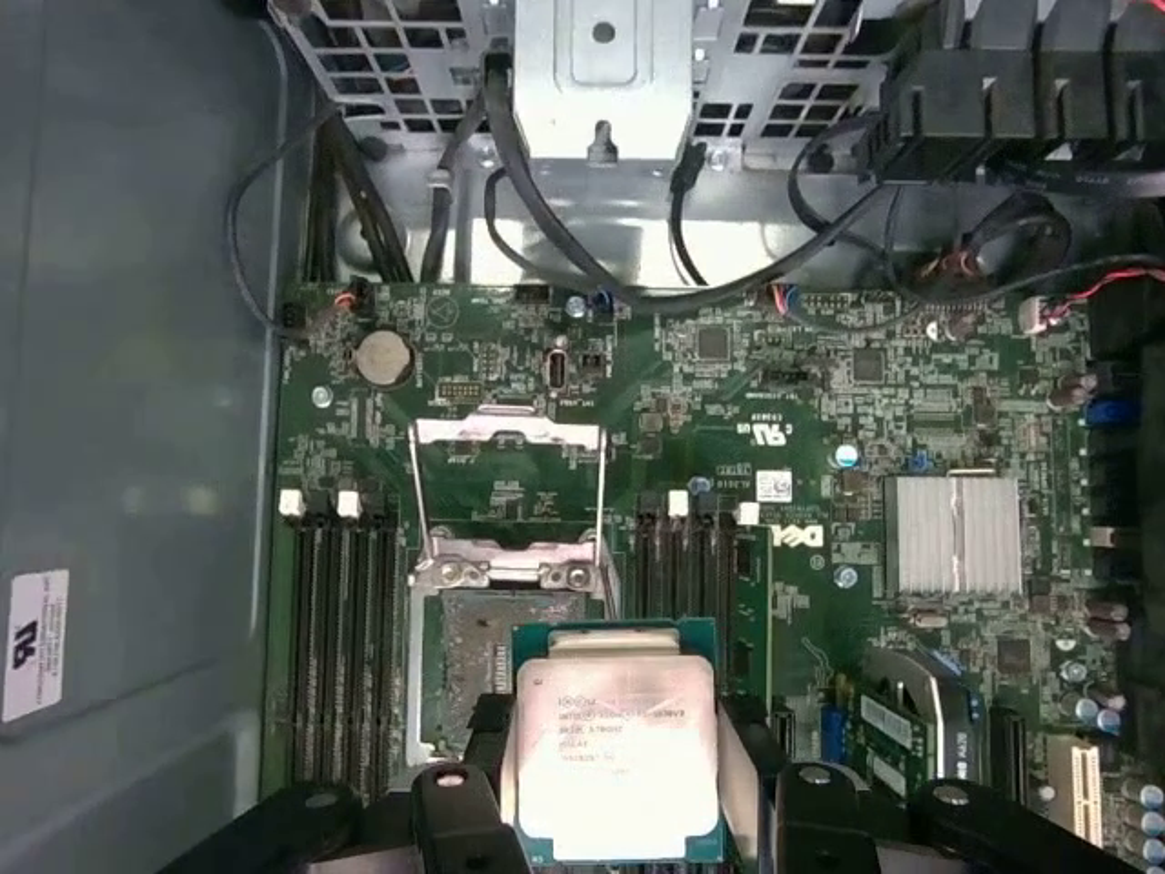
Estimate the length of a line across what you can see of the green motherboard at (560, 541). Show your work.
Real size: about 29.8 cm
Edges: (273, 541), (1085, 541)
Size in the image = 1085 - 273 = 812 px
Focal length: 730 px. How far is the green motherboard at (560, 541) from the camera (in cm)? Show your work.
Distance = focal length * real size / size in the image = 730 * 29.8 / 812 = 26.8 cm
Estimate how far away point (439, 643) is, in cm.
25.9
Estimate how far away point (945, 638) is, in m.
0.261
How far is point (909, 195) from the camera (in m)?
0.279
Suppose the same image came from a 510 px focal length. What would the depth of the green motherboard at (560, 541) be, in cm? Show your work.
Distance = focal length * real size / size in the image = 510 * 29.8 / 812 = 18.7 cm
